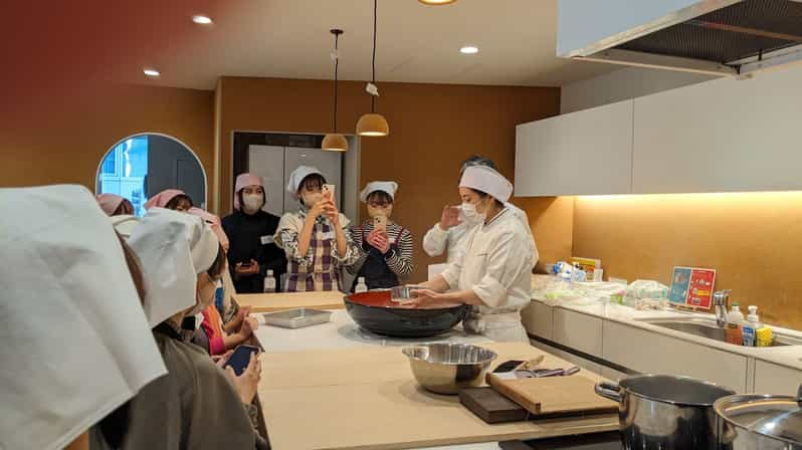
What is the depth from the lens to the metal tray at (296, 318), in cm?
252.1
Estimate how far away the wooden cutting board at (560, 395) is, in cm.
136.8
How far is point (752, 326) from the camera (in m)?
2.822
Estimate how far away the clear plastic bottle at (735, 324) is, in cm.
297.5
